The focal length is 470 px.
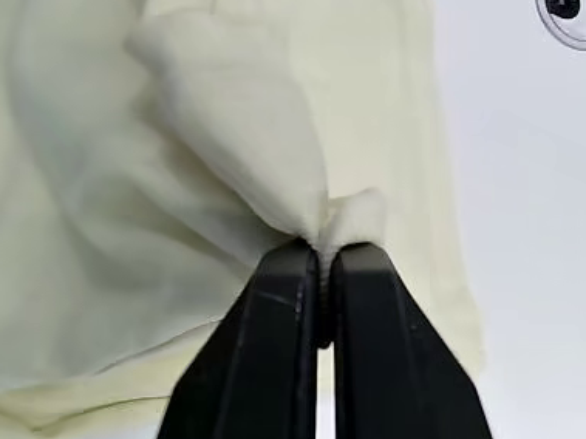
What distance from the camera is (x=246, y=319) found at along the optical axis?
0.229ft

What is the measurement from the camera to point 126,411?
18.8 cm

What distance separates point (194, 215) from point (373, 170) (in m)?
0.127

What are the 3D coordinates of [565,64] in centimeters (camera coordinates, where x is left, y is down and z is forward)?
(-16.8, -9.6, 27.8)

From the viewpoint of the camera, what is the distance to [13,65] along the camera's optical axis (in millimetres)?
197

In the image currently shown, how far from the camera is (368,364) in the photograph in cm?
6.2

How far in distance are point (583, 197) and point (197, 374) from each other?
0.273m

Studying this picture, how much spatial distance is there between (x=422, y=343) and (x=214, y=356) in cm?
2.9

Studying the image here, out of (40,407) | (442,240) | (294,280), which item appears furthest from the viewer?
(442,240)

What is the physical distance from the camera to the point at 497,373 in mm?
233

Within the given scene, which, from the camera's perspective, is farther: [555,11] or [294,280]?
[555,11]

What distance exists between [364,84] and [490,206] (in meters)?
0.096

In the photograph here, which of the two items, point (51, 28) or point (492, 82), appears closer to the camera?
point (51, 28)

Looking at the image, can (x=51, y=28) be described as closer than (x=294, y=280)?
No

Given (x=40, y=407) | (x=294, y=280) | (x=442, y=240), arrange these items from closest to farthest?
(x=294, y=280), (x=40, y=407), (x=442, y=240)

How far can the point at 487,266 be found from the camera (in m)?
0.243

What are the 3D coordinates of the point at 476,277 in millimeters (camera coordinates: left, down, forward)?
(-97, 31, 241)

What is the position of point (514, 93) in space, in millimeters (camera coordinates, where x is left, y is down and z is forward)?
(-130, -74, 266)

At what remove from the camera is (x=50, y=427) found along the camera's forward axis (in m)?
0.183

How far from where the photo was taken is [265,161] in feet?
0.313

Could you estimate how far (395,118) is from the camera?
0.240m
